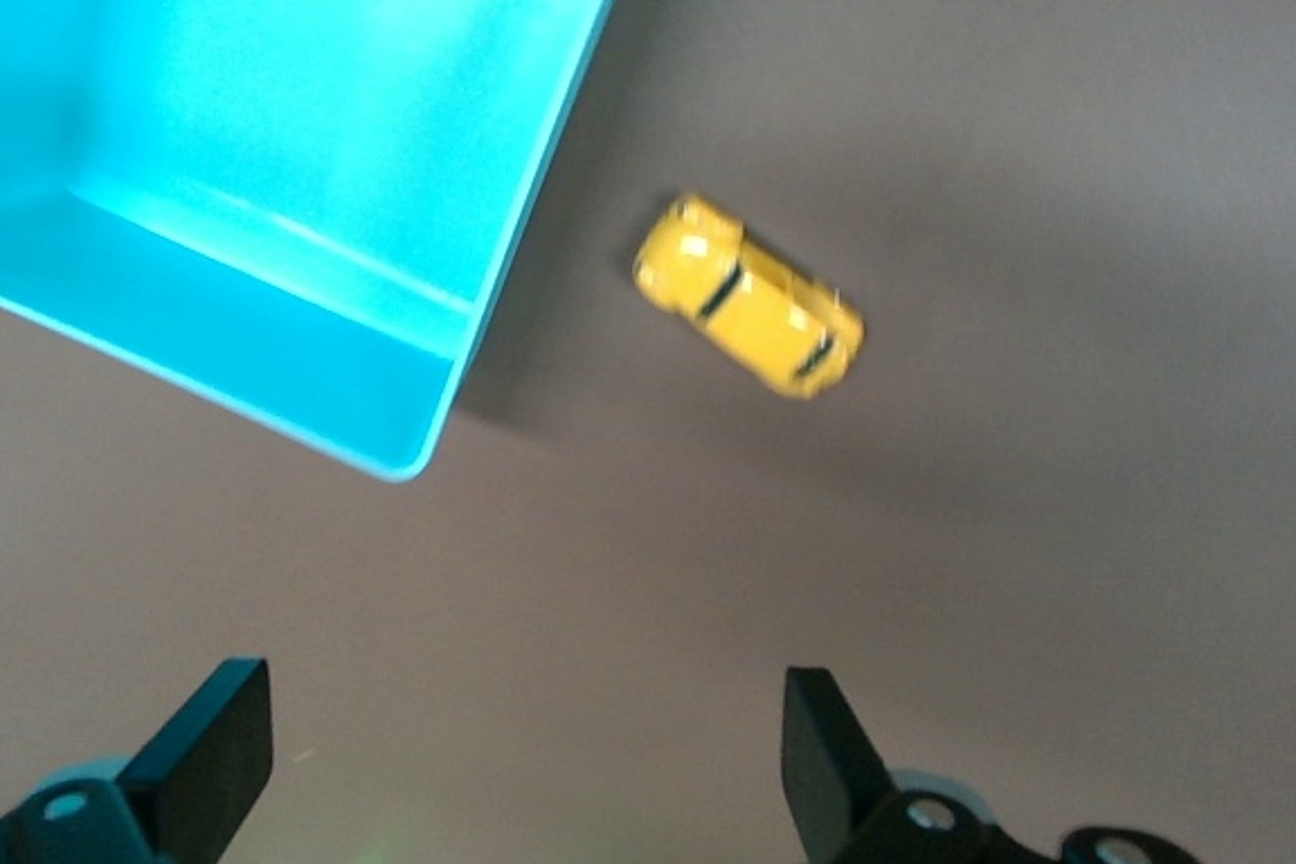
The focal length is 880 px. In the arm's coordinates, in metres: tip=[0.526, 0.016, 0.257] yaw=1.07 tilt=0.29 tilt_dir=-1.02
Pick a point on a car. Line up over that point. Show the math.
Car: at (772, 318)
Going straight down, the gripper lands at: (641, 332)
Error right in the image ~ 0.058 m
Error up in the image ~ 0.016 m
Image right, in the arm's axes = (cos(yaw), sin(yaw)) = (cos(1.07), sin(1.07)) = (0.480, 0.877)
Image up, in the arm's axes = (-sin(yaw), cos(yaw)) = (-0.877, 0.480)
Move = error right * image right + error up * image up = 0.058 * (0.480, 0.877) + 0.016 * (-0.877, 0.480) = (0.014, 0.059) m
Goal = tip + move = (0.526, 0.016) + (0.014, 0.059) = (0.540, 0.075) m
Distance to move = sqrt(0.014**2 + 0.059**2) = 0.061 m
Lined up before moving (within 0.02 m)? 0.061 >= 0.02, so no
